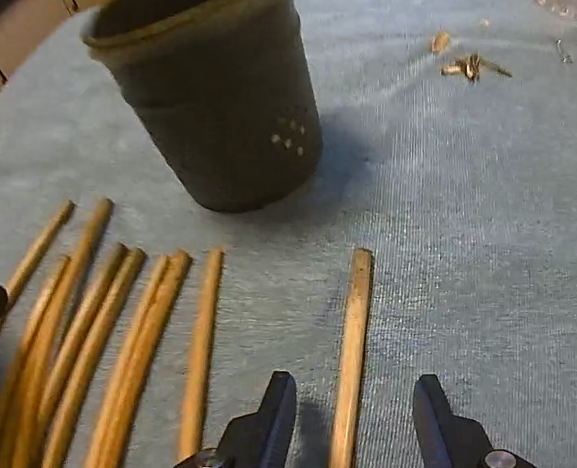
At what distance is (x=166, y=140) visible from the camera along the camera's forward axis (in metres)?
0.155

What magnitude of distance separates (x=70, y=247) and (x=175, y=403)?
11.6 cm

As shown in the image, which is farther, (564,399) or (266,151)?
(266,151)

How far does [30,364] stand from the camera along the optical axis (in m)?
0.169

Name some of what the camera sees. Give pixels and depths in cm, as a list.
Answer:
- lone stick [347,406]: 12.6 cm

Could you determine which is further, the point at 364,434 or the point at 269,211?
the point at 269,211

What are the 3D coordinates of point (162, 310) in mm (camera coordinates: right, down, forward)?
(-55, 31, 166)

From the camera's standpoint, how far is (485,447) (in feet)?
0.239

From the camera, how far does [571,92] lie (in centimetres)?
18.6

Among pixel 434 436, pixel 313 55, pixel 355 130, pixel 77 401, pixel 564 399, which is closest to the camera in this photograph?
pixel 434 436

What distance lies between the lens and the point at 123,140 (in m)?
0.245

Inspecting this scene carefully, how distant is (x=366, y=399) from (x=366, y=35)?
0.227 m

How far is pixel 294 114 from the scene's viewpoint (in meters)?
0.160

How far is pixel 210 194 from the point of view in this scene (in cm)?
18.0

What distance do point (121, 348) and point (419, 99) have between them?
191mm

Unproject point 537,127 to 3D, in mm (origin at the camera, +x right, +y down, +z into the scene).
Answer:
(125, -59, 176)

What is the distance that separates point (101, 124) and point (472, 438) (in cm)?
28.8

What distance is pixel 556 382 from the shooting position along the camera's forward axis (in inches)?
4.47
